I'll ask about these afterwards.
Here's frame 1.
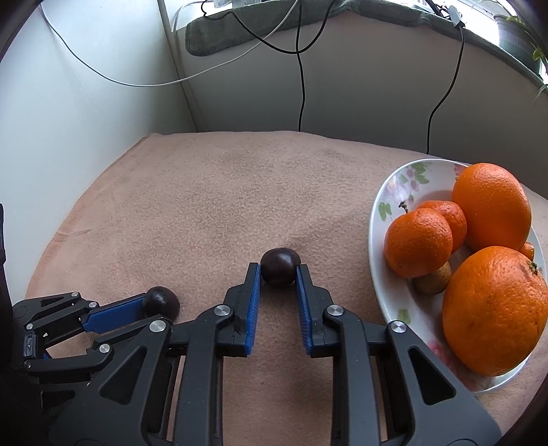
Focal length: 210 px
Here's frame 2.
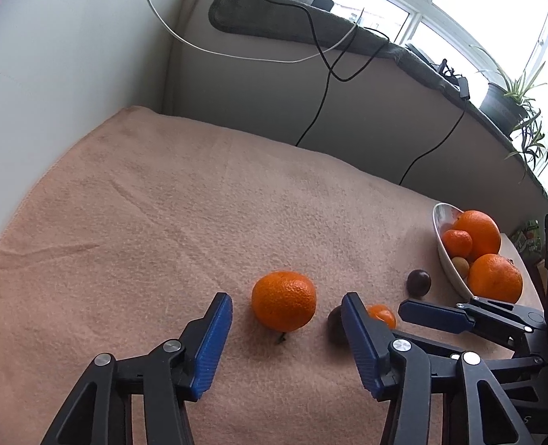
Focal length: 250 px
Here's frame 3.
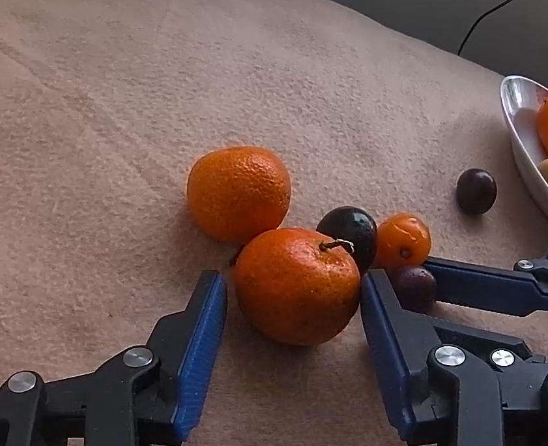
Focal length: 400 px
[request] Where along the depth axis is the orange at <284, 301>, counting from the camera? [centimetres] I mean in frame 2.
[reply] ~12.6 cm
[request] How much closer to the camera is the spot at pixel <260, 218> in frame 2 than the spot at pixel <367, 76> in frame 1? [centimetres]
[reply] 5.7 cm
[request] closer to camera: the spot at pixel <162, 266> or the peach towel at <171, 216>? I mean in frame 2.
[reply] the spot at pixel <162, 266>
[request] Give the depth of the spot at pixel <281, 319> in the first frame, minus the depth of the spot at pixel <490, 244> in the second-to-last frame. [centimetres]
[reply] -10.5 cm
